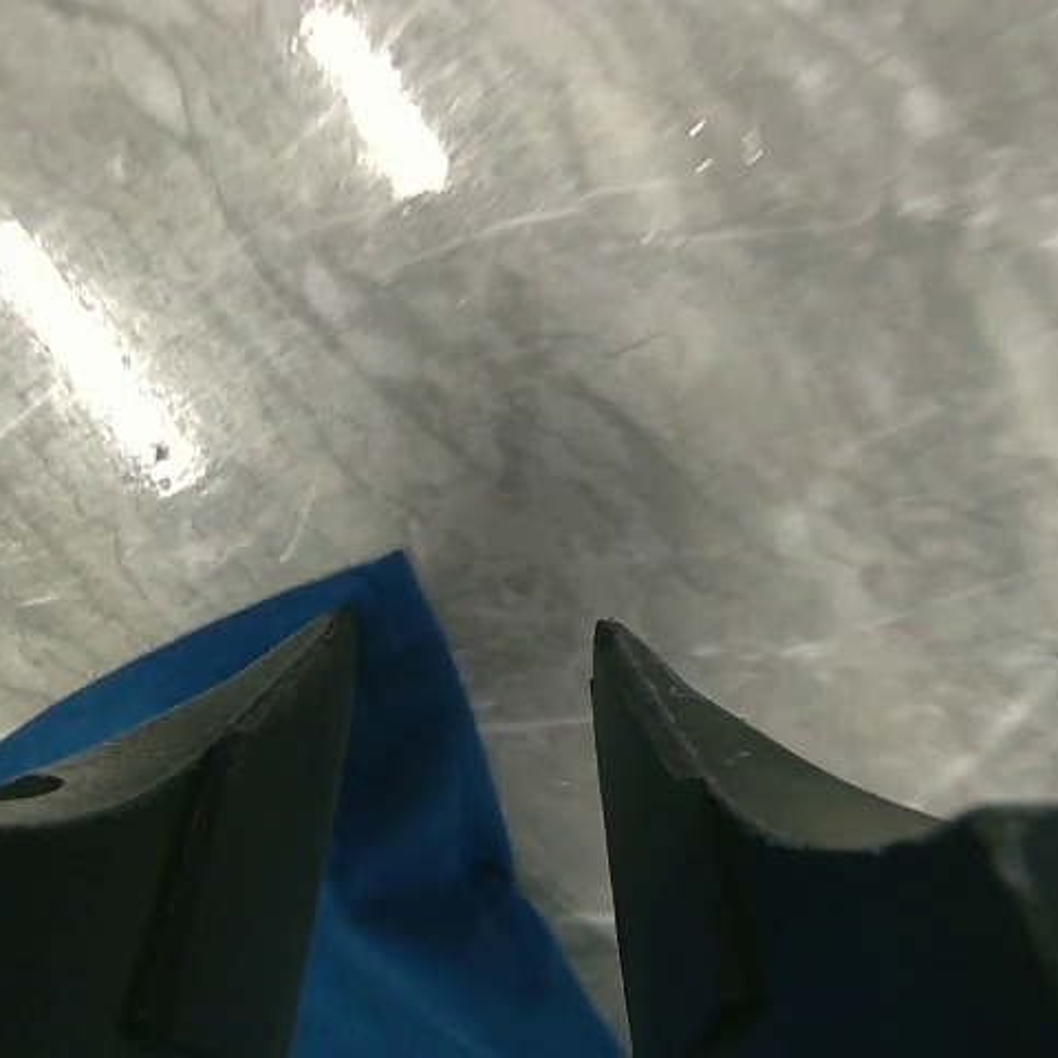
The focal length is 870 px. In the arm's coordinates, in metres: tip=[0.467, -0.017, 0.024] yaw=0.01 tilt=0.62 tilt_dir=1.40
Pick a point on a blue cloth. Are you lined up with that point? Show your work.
Blue cloth: at (433, 964)
Spot straight below the gripper: (467, 614)
Gap right in the image ≈ -0.008 m
Gap up in the image ≈ -0.075 m
Image right, in the arm's axes = (cos(yaw), sin(yaw)) = (cos(0.01), sin(0.01)) = (1.000, 0.010)
Image up, in the arm's axes = (-sin(yaw), cos(yaw)) = (-0.010, 1.000)
Move = gap right × image right + gap up × image up = -0.008 × (1.000, 0.010) + (-0.075) × (-0.010, 1.000) = (-0.007, -0.075) m
Target = tip + move = (0.467, -0.017) + (-0.007, -0.075) = (0.460, -0.092) m
Distance to move = √((-0.007)² + (-0.075)²) = 0.075 m
Lined up (within 0.02 m)? 0.075 ≥ 0.02, so no
